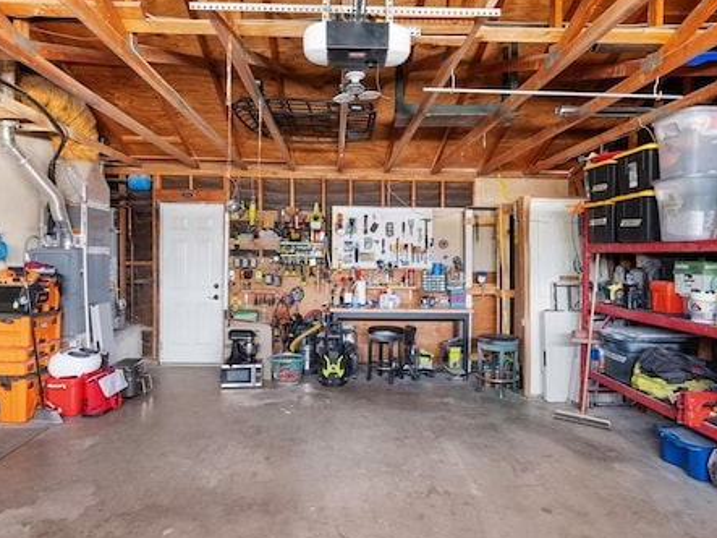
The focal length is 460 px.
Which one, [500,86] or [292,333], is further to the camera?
[292,333]

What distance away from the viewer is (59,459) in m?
3.43

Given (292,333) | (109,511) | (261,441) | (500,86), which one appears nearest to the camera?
(109,511)

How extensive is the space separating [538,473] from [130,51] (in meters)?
3.94

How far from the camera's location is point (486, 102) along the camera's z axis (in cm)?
490

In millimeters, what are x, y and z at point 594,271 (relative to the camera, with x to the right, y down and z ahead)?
(2221, 19, 4314)

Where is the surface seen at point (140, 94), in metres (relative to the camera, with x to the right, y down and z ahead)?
(-2.51, -2.00, 5.21)

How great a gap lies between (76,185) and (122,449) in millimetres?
2890

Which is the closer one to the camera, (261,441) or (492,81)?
(261,441)

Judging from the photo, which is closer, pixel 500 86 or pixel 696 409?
pixel 696 409

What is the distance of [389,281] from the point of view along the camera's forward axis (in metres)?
6.37

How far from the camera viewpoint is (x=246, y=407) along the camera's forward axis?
4653mm

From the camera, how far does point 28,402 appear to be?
4173mm

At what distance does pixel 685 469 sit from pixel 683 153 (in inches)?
88.8

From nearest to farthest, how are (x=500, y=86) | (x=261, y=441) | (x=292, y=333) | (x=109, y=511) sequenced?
(x=109, y=511)
(x=261, y=441)
(x=500, y=86)
(x=292, y=333)

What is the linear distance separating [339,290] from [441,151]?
2305mm

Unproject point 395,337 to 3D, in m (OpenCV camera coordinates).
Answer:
(0.45, 0.83, 5.60)

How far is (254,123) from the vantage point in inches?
199

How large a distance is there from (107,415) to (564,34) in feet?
16.1

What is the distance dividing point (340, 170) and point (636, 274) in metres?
3.72

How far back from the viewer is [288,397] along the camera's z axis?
16.3 feet

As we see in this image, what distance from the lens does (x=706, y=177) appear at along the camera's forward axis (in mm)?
3002

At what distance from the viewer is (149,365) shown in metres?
6.34
